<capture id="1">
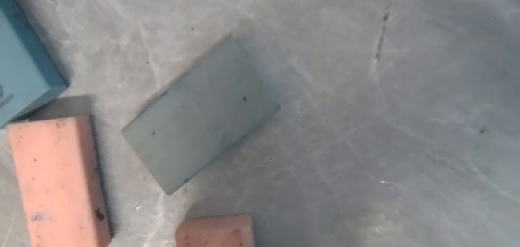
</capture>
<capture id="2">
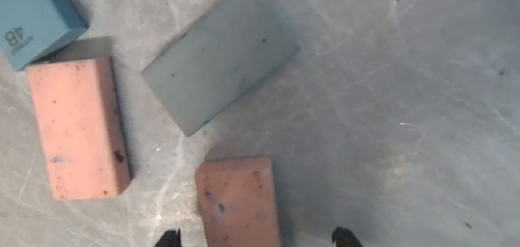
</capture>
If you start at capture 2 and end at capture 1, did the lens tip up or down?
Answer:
up
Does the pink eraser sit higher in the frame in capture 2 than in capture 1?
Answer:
yes
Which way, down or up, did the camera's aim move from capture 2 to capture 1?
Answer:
up
